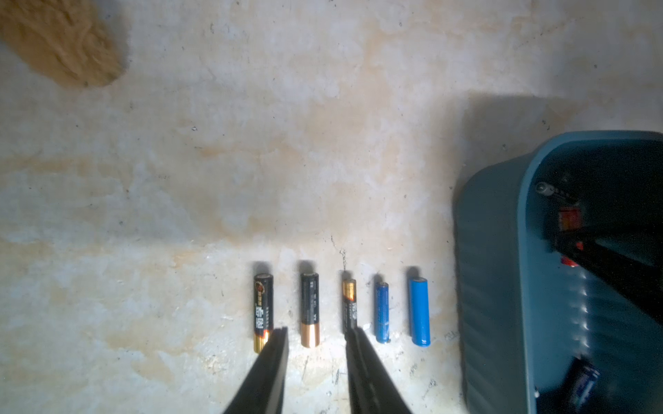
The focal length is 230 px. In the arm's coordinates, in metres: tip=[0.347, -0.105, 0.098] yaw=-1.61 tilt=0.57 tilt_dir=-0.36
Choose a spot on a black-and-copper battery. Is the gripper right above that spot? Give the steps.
Black-and-copper battery: at (310, 311)
Where the gripper would land: (304, 290)
Gap right in the image ≈ 0.005 m
Gap up in the image ≈ -0.014 m
Image right, in the arm's axes = (cos(yaw), sin(yaw)) = (cos(-1.61), sin(-1.61)) = (-0.039, -0.999)
Image up, in the arm's axes = (-sin(yaw), cos(yaw)) = (0.999, -0.039)
Move = gap right · image right + gap up · image up = 0.005 · (-0.039, -0.999) + (-0.014) · (0.999, -0.039) = (-0.014, -0.004) m
Goal = tip + move = (0.347, -0.105) + (-0.014, -0.004) = (0.333, -0.109) m
Distance to move = √((-0.014)² + (-0.004)²) = 0.015 m
Lined up (within 0.02 m)? 0.015 < 0.02, so yes
